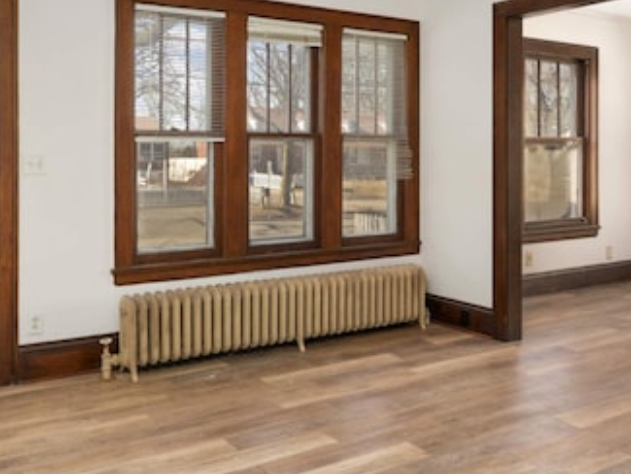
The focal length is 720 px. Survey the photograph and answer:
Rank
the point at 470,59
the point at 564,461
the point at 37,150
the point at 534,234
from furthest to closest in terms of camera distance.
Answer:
the point at 534,234 → the point at 470,59 → the point at 37,150 → the point at 564,461

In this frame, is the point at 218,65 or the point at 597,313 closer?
the point at 218,65

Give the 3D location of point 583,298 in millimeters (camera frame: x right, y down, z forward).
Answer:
(2434, 542, 6684)

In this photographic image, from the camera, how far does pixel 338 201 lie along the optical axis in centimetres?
537

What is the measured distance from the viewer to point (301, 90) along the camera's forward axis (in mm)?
5224

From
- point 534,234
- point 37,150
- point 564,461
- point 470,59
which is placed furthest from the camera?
point 534,234

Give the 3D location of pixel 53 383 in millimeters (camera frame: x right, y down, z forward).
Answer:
(-1493, 824, 4212)

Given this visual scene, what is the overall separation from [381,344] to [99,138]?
7.68 ft

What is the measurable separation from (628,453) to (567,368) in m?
1.29

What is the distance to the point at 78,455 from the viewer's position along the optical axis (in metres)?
3.25

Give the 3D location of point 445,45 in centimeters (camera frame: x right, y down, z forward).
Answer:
(100, -147, 546)

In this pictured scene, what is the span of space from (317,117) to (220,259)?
127 cm

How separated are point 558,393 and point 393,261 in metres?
1.88

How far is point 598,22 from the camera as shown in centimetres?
704

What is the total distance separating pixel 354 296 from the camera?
5200 millimetres

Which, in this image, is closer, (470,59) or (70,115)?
(70,115)

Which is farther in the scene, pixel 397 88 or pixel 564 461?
pixel 397 88

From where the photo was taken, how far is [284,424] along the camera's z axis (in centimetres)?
362

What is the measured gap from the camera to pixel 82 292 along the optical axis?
4359 millimetres

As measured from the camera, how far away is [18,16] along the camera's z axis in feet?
13.0

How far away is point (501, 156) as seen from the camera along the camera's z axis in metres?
5.07

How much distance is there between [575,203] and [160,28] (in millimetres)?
4608

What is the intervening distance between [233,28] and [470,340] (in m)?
2.71
